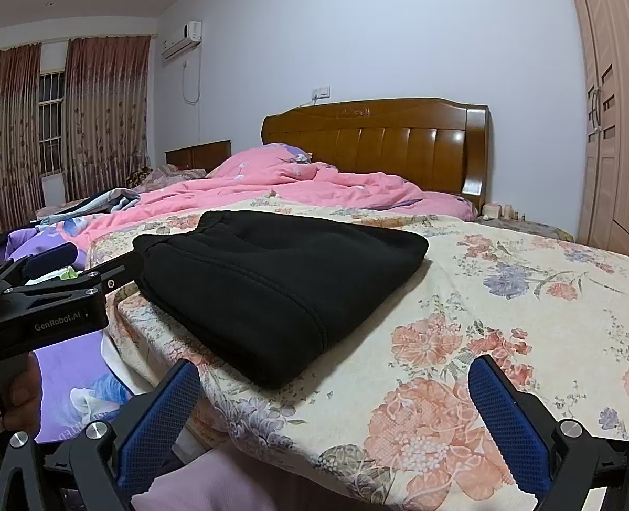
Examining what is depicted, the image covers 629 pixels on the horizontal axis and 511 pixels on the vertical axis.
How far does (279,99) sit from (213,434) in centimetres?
282.2

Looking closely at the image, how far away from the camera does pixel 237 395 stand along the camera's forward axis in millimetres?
225

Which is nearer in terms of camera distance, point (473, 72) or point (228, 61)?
point (473, 72)

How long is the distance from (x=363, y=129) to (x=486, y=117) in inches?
32.48

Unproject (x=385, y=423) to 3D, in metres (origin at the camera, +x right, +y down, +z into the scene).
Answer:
(0.045, 0.109, 0.189)

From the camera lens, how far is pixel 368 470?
0.155 meters

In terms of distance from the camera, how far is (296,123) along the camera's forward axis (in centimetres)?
245.5

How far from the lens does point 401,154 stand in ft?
6.257

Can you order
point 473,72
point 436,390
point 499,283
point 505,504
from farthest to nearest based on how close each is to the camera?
1. point 473,72
2. point 499,283
3. point 436,390
4. point 505,504

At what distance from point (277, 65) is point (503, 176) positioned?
2108 mm

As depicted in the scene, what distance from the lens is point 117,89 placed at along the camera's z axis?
348.8cm

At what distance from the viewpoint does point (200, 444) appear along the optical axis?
0.312 m

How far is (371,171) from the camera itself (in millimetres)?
2032

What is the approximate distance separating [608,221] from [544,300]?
0.949 m

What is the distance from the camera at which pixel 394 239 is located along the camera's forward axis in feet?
1.367

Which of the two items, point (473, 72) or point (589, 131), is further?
point (473, 72)

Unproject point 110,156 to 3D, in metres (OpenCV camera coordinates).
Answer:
(-2.807, -1.378, 3.677)

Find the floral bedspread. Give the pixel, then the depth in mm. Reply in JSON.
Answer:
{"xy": [569, 322], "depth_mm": 262}
